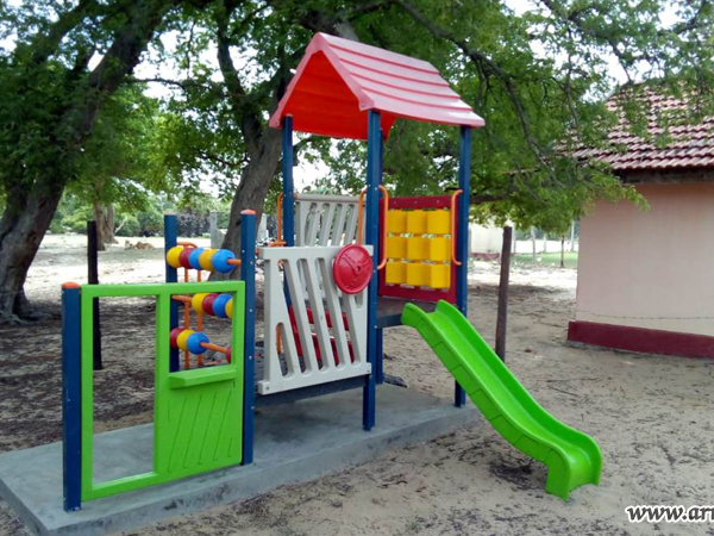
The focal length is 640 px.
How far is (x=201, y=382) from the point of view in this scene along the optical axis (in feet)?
12.0

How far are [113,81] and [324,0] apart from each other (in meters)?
3.77

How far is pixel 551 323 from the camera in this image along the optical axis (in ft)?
38.5

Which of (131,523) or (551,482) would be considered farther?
(551,482)

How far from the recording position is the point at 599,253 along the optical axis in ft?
31.0

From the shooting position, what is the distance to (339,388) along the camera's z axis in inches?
186

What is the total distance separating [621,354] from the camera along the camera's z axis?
8.89 metres

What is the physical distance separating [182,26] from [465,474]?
29.1 feet

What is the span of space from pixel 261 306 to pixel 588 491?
908 cm

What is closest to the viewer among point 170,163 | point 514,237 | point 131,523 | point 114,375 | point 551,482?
point 131,523

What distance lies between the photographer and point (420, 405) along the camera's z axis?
5557mm

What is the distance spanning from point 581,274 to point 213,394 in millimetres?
7188

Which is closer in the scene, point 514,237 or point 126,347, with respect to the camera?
point 126,347

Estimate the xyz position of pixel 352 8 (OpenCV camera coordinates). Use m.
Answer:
(-0.06, -3.64, 9.07)

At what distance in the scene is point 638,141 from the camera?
9478mm

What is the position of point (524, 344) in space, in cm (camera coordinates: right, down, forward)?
(254, 117, 974)

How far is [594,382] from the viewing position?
730 centimetres

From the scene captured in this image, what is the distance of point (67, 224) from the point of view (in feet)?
180

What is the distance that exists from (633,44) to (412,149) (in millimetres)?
2936

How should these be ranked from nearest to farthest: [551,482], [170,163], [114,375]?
[551,482], [114,375], [170,163]

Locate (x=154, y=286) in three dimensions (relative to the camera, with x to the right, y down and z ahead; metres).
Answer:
(-1.09, 0.10, 3.49)

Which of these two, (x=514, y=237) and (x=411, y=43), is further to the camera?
(x=514, y=237)

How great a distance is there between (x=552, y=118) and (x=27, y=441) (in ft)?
24.1
